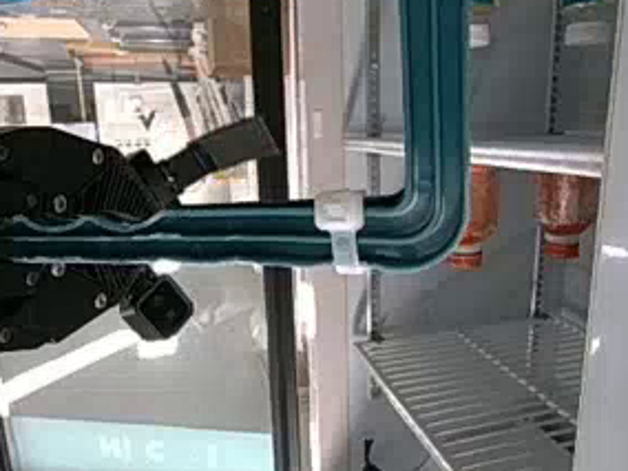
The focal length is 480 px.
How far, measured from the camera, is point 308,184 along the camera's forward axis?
2.095 ft

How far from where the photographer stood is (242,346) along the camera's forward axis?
731mm

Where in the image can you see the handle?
(257,246)

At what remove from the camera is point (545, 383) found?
1.910 feet

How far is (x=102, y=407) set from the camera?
76.7 cm

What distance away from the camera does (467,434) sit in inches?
19.26

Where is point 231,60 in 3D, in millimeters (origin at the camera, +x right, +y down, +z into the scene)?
(-116, -244, 663)

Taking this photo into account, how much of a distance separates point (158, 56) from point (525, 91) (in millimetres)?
512

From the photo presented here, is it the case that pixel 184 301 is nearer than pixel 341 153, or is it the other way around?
pixel 184 301

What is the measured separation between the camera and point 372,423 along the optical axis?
702 millimetres

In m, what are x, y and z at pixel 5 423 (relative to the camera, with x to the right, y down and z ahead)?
(-0.514, 0.313, 0.780)

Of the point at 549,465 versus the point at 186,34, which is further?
the point at 186,34

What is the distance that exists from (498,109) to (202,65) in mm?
416

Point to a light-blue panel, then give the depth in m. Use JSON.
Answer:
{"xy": [40, 456], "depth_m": 0.792}

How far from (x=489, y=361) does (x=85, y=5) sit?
0.741 m

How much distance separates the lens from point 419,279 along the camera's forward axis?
705 mm

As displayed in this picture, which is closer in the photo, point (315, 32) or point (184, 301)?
point (184, 301)

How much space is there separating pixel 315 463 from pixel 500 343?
1.072 feet

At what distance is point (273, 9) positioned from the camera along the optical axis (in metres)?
0.589
